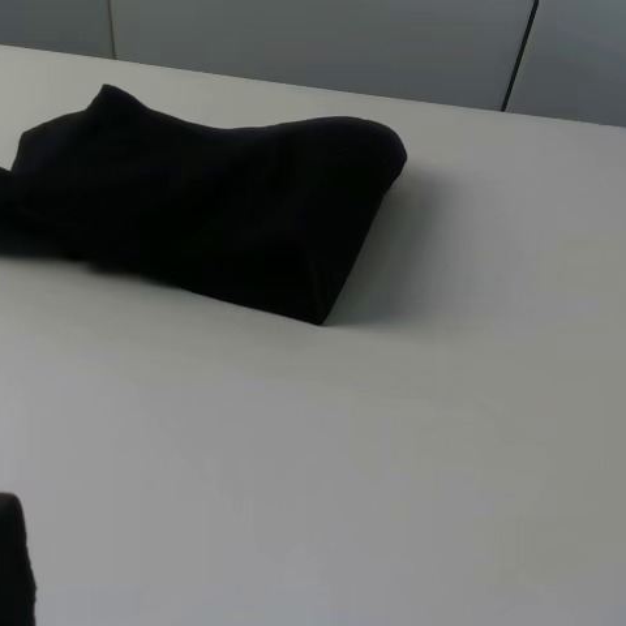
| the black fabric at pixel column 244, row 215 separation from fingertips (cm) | 38.1 |
